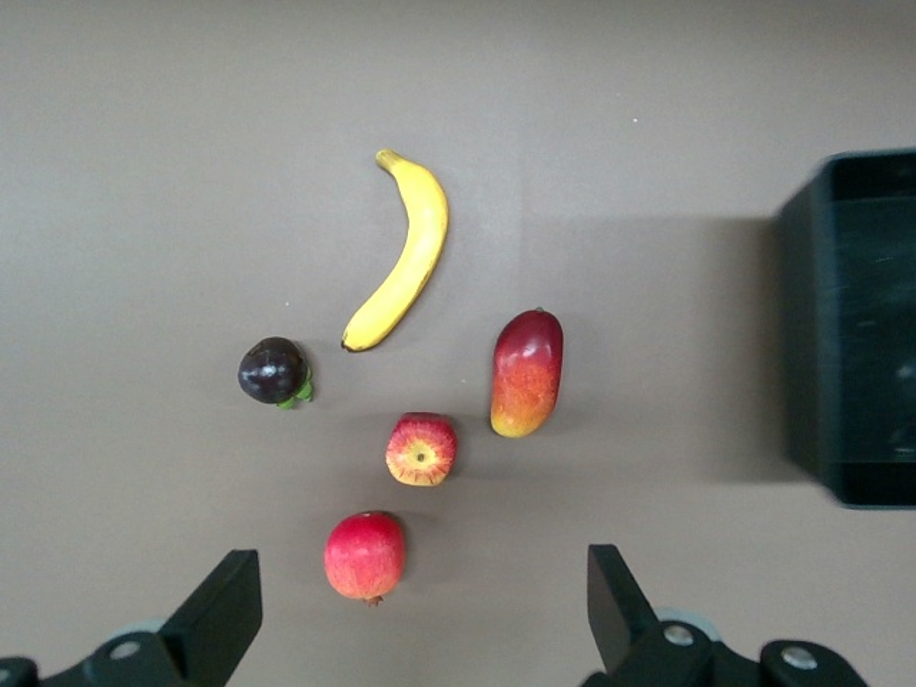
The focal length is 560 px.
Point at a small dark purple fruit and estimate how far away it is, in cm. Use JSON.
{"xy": [275, 372], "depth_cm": 49.8}
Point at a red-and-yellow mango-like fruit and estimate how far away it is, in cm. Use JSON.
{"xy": [530, 344], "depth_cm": 49.1}
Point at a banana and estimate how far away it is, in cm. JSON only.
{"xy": [392, 299], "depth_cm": 50.9}
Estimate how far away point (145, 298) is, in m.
0.55
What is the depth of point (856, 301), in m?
0.53
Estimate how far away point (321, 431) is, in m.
0.56
